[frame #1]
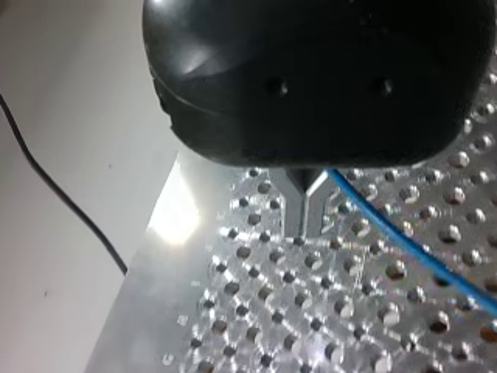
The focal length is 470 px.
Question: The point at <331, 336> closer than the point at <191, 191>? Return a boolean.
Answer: true

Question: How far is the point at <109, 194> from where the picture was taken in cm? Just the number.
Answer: 142.1

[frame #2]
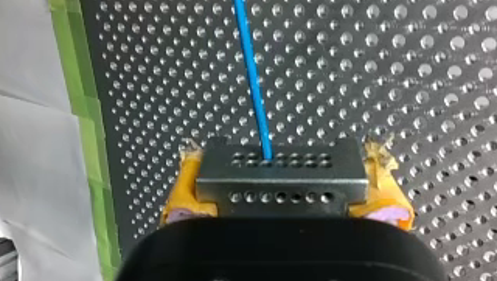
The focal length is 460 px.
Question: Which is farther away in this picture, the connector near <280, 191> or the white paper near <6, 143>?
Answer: white paper

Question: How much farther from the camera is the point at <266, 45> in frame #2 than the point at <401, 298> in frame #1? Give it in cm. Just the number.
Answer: 19.1

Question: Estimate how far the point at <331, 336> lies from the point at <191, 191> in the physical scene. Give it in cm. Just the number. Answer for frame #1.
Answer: 12.6

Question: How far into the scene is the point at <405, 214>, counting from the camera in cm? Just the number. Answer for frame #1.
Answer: 22.4

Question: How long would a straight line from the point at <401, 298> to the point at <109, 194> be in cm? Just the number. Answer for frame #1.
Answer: 130.8

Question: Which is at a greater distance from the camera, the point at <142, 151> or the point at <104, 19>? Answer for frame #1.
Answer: point at <104, 19>

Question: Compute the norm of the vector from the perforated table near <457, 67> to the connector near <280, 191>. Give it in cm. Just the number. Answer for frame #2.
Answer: 25.1

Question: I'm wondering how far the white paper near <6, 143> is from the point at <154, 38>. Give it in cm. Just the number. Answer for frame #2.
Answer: 35.0

